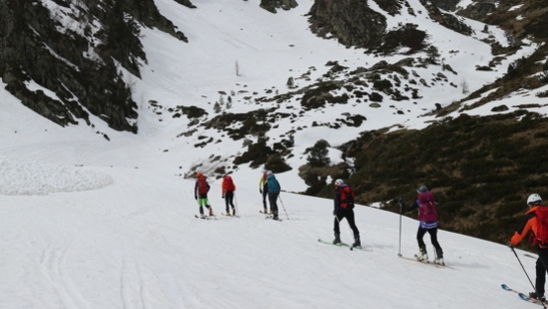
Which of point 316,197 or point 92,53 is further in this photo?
point 92,53

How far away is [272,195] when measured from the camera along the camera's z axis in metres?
18.2

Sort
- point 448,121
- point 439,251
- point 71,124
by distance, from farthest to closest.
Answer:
point 71,124, point 448,121, point 439,251

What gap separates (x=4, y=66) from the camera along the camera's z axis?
56769 millimetres

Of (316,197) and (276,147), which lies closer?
(316,197)

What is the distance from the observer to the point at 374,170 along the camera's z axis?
96.9 feet

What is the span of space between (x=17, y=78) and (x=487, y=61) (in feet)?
266

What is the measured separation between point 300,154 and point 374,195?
13212 millimetres

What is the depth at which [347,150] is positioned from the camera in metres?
38.5

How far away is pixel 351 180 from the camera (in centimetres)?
3015

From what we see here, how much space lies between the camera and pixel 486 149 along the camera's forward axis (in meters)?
26.1

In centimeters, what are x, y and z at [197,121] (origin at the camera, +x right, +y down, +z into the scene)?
(-1299, -560, 6552)

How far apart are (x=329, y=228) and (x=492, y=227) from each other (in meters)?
8.21

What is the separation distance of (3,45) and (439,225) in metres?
67.2

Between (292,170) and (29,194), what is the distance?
20.7 meters

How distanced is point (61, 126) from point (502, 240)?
55188 millimetres

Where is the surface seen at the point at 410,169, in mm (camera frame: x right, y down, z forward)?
(9401, 1062, 27416)

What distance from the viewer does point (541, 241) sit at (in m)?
8.81

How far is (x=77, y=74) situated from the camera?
214 ft

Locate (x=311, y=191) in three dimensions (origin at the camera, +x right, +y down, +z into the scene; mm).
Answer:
(2954, 2977, 31471)

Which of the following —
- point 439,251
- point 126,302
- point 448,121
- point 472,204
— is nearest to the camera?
point 126,302

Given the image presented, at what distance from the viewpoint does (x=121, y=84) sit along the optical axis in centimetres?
6949

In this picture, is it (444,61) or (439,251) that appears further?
(444,61)
